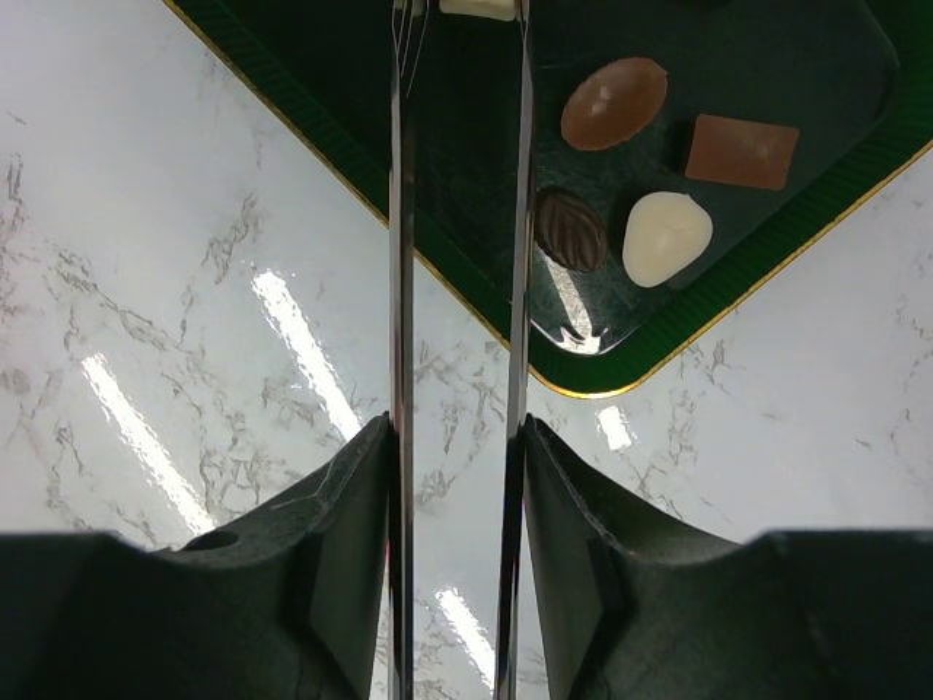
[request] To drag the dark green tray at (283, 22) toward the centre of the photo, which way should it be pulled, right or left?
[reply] right
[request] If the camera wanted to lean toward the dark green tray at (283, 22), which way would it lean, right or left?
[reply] left
